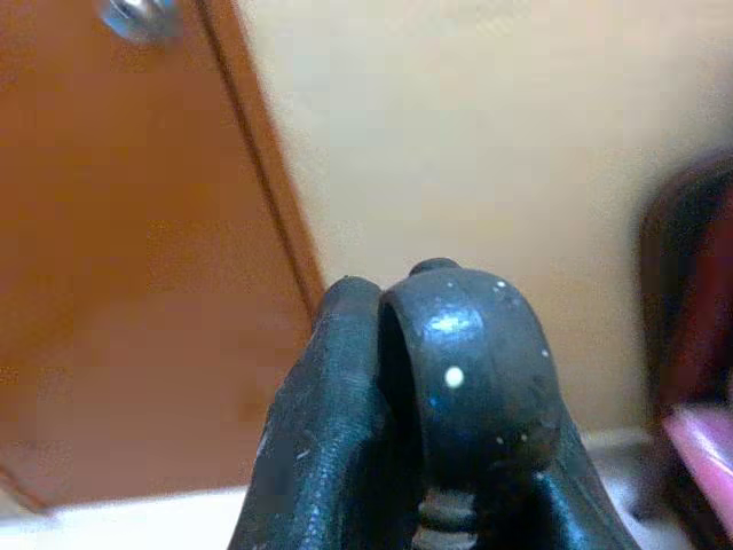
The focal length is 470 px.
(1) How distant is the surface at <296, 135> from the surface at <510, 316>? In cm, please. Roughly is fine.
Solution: 52 cm
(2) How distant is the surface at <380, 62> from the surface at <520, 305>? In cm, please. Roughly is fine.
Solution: 47 cm
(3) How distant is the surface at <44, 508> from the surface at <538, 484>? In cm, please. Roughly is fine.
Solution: 127 cm
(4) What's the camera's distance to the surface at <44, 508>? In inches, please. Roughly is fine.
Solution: 39 in
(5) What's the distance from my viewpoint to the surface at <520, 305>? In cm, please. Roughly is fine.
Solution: 6 cm
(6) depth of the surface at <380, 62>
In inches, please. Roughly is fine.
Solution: 19 in
